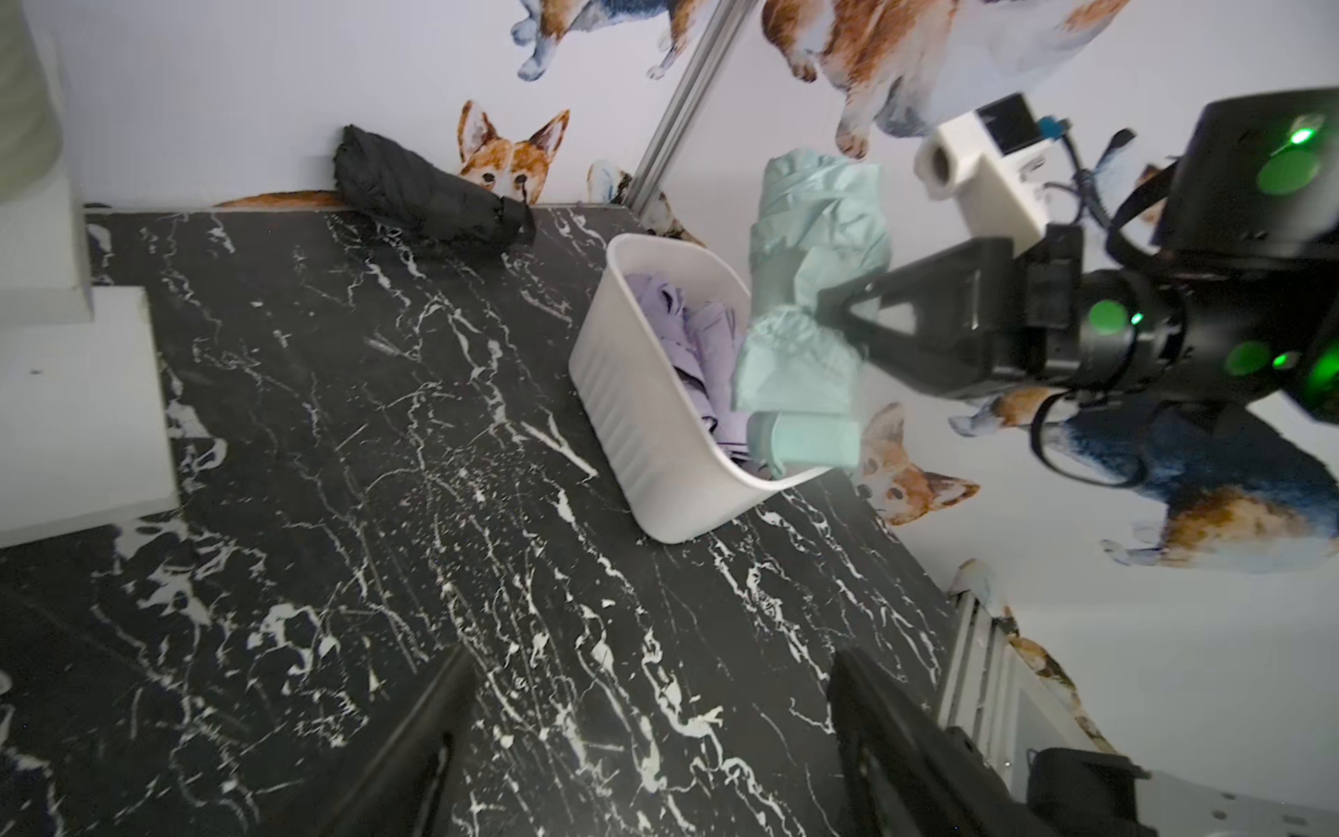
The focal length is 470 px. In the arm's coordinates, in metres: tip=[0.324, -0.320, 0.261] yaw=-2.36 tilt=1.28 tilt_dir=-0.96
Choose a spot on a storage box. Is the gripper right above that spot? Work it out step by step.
Storage box: at (637, 420)
Where the gripper would land: (431, 804)
Offset right in the image: about 0.073 m
Offset up in the image: about 0.223 m
Image right, in the arm's axes = (cos(yaw), sin(yaw)) = (cos(-2.36), sin(-2.36)) = (-0.710, -0.704)
Image up, in the arm's axes = (-sin(yaw), cos(yaw)) = (0.704, -0.710)
Move = offset right * image right + offset up * image up = 0.073 * (-0.710, -0.704) + 0.223 * (0.704, -0.710) = (0.105, -0.210) m
Goal = tip + move = (0.324, -0.320) + (0.105, -0.210) = (0.429, -0.530) m
Length of the move = sqrt(0.105^2 + (-0.210)^2) = 0.235 m
Lined up (within 0.02 m)? 0.235 >= 0.02, so no
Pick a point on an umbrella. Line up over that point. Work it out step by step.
Umbrella: at (810, 240)
Where the gripper would land: (431, 804)
Offset right in the image: about 0.081 m
Offset up in the image: about 0.200 m
Image right, in the arm's axes = (cos(yaw), sin(yaw)) = (cos(-2.36), sin(-2.36)) = (-0.710, -0.704)
Image up, in the arm's axes = (-sin(yaw), cos(yaw)) = (0.704, -0.710)
Move = offset right * image right + offset up * image up = 0.081 * (-0.710, -0.704) + 0.200 * (0.704, -0.710) = (0.083, -0.199) m
Goal = tip + move = (0.324, -0.320) + (0.083, -0.199) = (0.407, -0.519) m
Length of the move = sqrt(0.083^2 + (-0.199)^2) = 0.216 m
Lined up before moving (within 0.02 m)? 0.216 >= 0.02, so no
